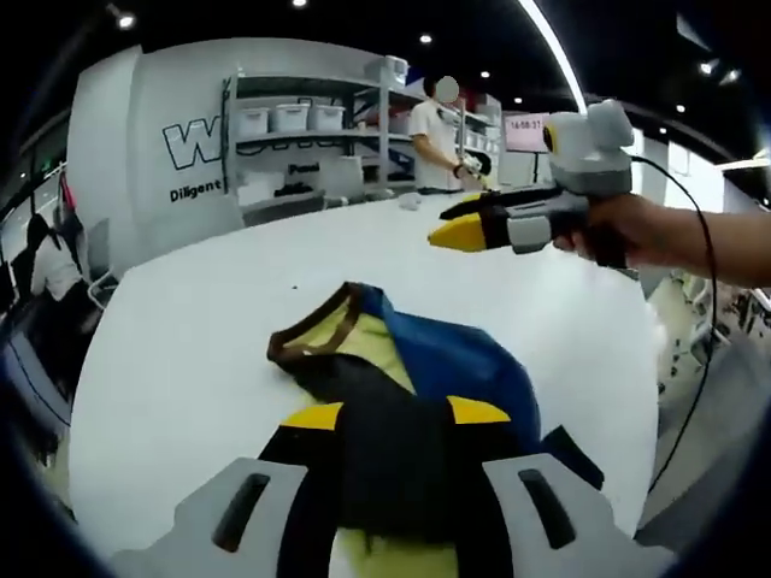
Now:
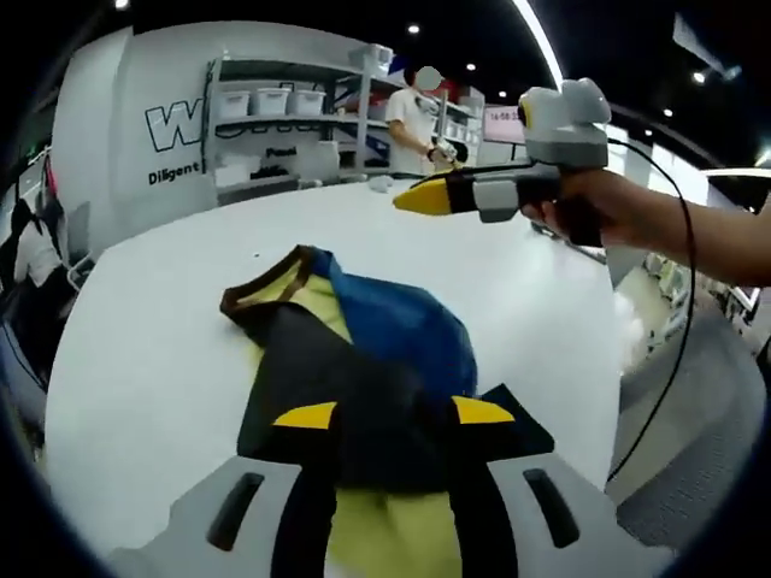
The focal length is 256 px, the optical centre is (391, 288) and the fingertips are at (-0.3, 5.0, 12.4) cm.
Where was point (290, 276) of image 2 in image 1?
[339, 315]
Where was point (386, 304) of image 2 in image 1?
[446, 349]
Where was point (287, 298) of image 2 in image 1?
[339, 342]
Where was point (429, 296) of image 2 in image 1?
[488, 338]
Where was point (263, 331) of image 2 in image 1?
[317, 382]
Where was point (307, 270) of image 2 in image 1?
[357, 308]
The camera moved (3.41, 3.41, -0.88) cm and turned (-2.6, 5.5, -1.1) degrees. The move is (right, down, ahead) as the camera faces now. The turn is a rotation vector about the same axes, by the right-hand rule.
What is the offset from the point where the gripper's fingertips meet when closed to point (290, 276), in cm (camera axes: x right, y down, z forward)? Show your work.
Same point in image 1: (339, 315)
Lens distortion: small
Without the rotation = (339, 315) rotated by (2.6, -5.5, 1.1) degrees = (313, 303)
Shift in y = 303 - 276 = 27 px
Pixels from centre = 303 - 288 = 15 px
Depth = (focal length * move down - pixels from centre * move ahead) / shift = (256 * 3.41 - 15 * (-0.88)) / 27 = (872.96 - (-13.2)) / 27 = 886.16 / 27 = 32.8 cm
Right of the camera ~ -13.6 cm
Down from the camera ~ -1.7 cm
Offset = (right, down, depth) - fingertips = (-13.6, -1.7, 32.8) - (-0.3, 5.0, 12.4) = (-13.3, -6.7, 20.4) cm
Between the fingers? no
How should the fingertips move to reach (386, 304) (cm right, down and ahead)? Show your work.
Same point in image 1: (446, 349)
Lens distortion: small
Without the rotation = (446, 349) rotated by (2.6, -5.5, 1.1) degrees = (419, 337)
Shift in x = 419 - 386 = 33 px
Pixels from centre = 419 - 391 = 28 px
Depth = (focal length * move right - pixels from centre * move ahead) / shift = (256 * 3.41 - 28 * (-0.88)) / 33 = (872.96 - (-24.64)) / 33 = 897.6 / 33 = 27.2 cm
Right of the camera = (x - centre x) * depth / focal length = (386 - 391) * 27.2 / 256 = -0.5 cm
Down from the camera = (y - centre y) * depth / focal length = (304 - 288) * 27.2 / 256 = 1.7 cm
Offset = (right, down, depth) - fingertips = (-0.5, 1.7, 27.2) - (-0.3, 5.0, 12.4) = (-0.2, -3.3, 14.8) cm
Between the fingers? no
